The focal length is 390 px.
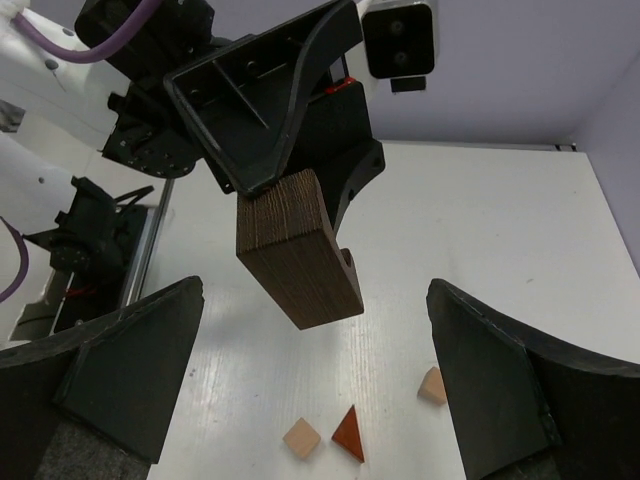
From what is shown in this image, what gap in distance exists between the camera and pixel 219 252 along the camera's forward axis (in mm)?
561

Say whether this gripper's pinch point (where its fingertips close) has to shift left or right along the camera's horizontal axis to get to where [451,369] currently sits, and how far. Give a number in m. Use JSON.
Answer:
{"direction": "right", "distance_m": 0.043}

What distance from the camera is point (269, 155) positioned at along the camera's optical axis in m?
0.14

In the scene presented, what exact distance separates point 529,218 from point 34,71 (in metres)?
0.62

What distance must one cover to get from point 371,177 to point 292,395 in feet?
1.04

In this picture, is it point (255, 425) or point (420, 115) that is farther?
point (420, 115)

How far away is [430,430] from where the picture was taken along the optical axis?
45.0 cm

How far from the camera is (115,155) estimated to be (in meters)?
0.31

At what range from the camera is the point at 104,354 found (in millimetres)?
86

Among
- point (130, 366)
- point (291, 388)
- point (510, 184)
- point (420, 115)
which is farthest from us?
point (420, 115)

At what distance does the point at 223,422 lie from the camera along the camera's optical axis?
0.45m

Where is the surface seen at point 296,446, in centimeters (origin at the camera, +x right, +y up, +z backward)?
(-3.3, -22.0, -41.1)

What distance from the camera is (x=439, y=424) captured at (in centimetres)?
45.4

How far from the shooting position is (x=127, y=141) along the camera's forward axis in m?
0.29

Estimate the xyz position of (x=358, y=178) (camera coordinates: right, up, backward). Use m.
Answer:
(0.019, 0.036, -0.239)

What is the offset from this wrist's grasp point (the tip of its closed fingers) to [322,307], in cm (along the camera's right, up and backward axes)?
(0.3, -0.9, -0.8)

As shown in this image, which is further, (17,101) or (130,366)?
(17,101)

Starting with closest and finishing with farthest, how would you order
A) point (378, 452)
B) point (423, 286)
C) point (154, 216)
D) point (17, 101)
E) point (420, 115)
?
point (17, 101), point (378, 452), point (423, 286), point (154, 216), point (420, 115)

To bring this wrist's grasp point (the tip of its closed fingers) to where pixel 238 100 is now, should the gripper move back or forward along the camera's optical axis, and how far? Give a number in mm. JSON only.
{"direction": "forward", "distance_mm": 20}

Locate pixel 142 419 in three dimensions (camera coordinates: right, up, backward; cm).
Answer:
(-4.9, -4.8, -10.3)

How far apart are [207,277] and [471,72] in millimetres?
515

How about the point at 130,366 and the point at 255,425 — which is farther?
the point at 255,425

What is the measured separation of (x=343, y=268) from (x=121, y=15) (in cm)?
20.4

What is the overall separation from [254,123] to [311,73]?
0.131 ft

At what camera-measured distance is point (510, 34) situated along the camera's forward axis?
0.57 m

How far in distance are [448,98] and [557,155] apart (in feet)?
0.71

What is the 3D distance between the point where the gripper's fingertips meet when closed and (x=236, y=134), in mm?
68
